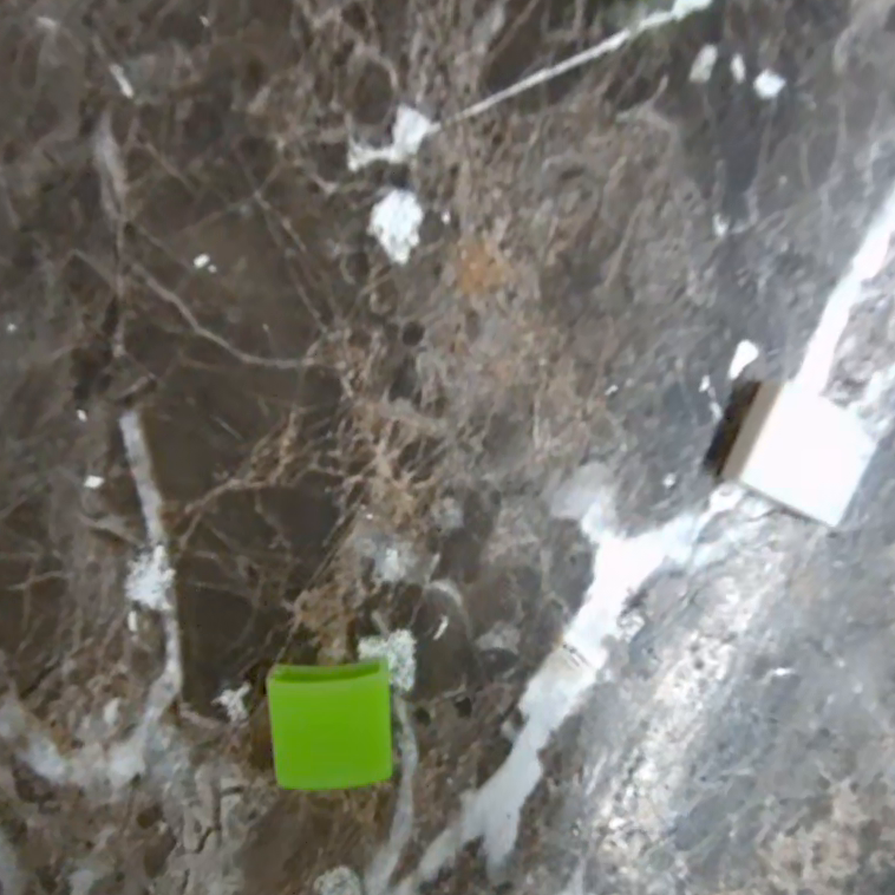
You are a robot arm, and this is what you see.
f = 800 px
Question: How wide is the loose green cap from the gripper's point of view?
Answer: 1.8 centimetres.

